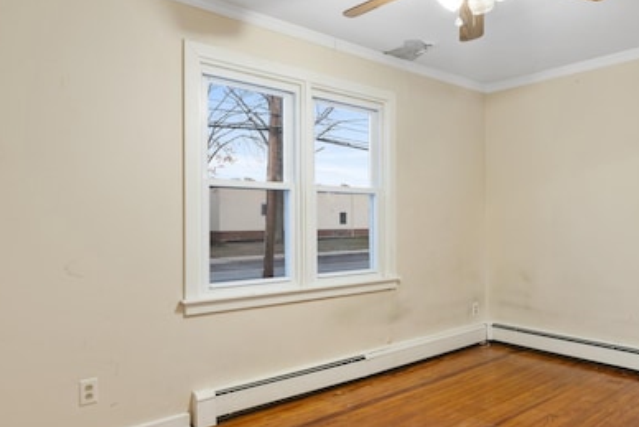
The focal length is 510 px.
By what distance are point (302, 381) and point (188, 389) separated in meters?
0.75

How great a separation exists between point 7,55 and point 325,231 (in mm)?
2108

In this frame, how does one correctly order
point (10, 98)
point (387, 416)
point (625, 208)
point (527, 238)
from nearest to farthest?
point (10, 98) → point (387, 416) → point (625, 208) → point (527, 238)

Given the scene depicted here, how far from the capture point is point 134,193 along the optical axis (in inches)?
114

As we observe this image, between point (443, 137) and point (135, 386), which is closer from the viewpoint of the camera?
point (135, 386)

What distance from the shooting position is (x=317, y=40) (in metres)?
3.61

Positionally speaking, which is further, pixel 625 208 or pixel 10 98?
pixel 625 208

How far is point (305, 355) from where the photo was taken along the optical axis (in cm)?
352

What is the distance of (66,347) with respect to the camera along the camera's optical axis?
268 centimetres

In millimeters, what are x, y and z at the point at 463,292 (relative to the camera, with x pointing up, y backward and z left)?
(-734, -4573, -1350)

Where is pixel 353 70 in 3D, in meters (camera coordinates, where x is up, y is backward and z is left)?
(1.08, -3.82, -0.27)

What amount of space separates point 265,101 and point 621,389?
3.17 metres

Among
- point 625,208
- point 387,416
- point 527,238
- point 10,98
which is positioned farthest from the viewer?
point 527,238

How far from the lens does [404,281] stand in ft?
13.5

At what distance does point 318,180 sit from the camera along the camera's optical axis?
12.3 ft

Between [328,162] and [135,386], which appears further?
[328,162]

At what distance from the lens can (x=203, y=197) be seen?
3145mm

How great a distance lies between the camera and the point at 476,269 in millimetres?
4696

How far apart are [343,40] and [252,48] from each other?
75cm

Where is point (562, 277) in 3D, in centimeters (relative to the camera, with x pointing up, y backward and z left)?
(-55, -414, -210)

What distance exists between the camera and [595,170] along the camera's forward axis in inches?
154

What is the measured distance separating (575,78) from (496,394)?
2.65 meters

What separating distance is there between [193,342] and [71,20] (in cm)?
181
